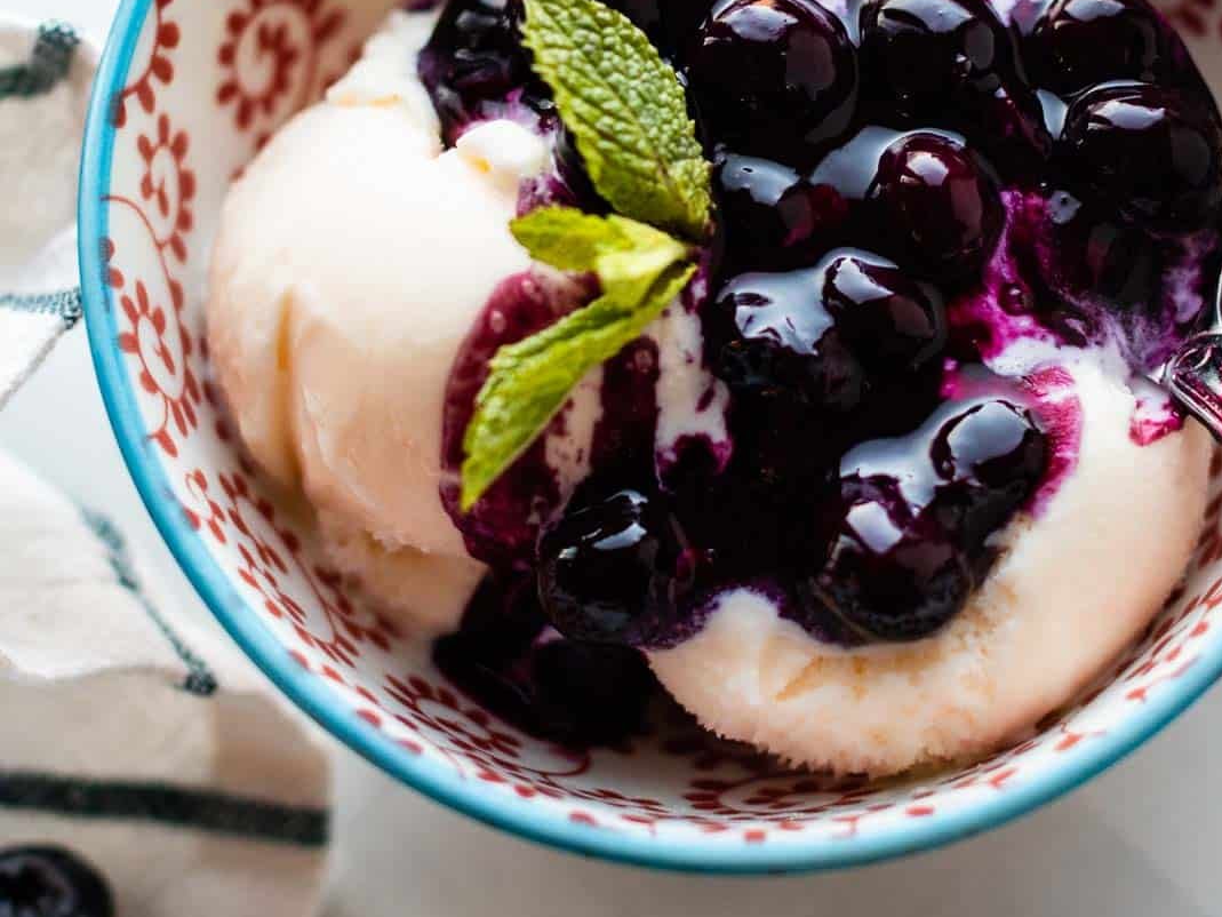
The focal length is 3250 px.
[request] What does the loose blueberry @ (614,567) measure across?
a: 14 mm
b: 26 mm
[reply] a
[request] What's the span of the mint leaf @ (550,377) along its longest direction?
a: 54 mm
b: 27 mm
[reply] b
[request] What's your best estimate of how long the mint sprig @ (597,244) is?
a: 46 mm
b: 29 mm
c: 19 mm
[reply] a
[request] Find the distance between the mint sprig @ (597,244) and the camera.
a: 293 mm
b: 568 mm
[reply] a
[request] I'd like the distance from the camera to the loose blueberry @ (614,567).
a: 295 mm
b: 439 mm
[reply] a
